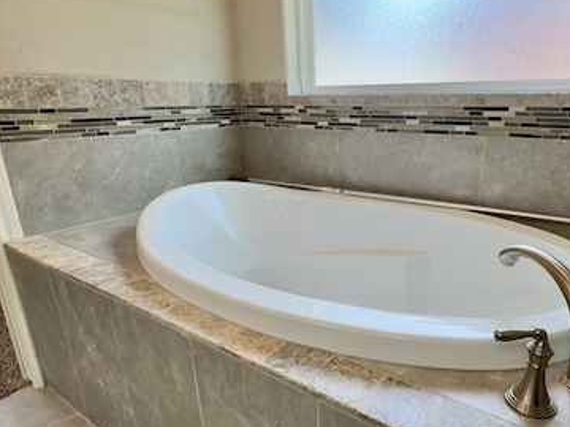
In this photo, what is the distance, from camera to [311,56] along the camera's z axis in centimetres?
189

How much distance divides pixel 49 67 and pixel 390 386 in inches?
59.9

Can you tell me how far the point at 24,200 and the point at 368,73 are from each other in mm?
1376

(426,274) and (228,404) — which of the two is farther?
(426,274)

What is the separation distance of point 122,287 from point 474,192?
46.7 inches

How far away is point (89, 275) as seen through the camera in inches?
44.5

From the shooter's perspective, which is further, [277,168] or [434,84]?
[277,168]

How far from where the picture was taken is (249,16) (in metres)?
1.95

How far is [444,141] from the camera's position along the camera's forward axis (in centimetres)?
144

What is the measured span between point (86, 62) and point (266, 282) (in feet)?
3.46

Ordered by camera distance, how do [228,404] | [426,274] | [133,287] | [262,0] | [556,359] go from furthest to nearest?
[262,0], [426,274], [133,287], [228,404], [556,359]

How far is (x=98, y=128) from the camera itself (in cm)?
166

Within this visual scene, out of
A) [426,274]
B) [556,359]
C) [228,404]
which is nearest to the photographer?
[556,359]

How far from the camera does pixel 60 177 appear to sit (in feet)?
5.18

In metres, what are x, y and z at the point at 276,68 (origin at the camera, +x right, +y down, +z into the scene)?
(-0.02, -0.67, 1.92)

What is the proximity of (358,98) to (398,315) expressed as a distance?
114 cm

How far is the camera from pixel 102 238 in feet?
4.86

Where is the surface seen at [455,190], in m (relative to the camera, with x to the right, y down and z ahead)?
(0.66, -0.09, 1.45)

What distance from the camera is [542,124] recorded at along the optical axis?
122 cm

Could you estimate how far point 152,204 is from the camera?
1518 millimetres

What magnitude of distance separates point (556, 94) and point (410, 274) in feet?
2.50

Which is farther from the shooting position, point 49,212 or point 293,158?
point 293,158

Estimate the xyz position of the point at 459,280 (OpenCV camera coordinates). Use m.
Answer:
(0.60, 0.23, 1.28)
